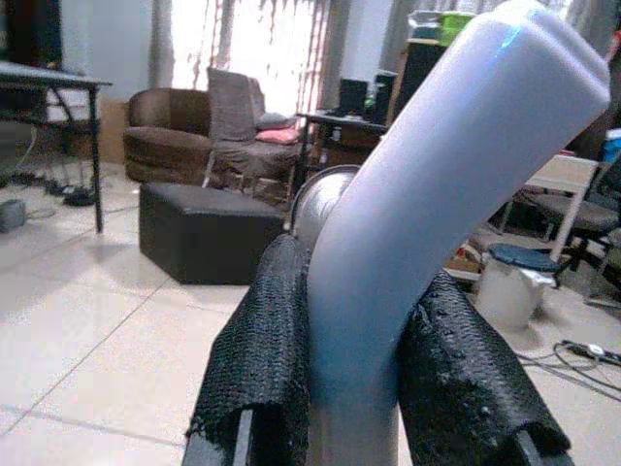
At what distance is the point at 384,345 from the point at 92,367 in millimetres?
1067

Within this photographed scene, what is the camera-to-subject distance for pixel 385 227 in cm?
6.5

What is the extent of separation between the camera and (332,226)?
0.239ft

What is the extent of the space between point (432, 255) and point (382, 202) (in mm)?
12

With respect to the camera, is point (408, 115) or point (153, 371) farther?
point (153, 371)

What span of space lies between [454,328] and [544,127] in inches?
1.41

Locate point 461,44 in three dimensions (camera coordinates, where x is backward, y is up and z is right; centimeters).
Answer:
(-6.6, 3.1, 2.6)

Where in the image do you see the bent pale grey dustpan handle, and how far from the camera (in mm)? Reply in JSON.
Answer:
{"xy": [437, 223], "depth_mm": 64}

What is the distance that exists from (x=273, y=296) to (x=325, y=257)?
0.012 m

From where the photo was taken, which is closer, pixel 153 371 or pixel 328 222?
pixel 328 222

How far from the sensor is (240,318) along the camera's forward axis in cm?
7.0

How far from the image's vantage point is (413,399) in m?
0.070

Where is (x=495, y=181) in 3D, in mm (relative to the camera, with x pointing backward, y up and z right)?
(-63, 8, 30)

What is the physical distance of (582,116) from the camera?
0.062 m

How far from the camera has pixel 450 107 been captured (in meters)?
0.062

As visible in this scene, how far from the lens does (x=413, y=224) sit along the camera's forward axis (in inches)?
2.53

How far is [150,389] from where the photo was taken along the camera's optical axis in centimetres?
90.1
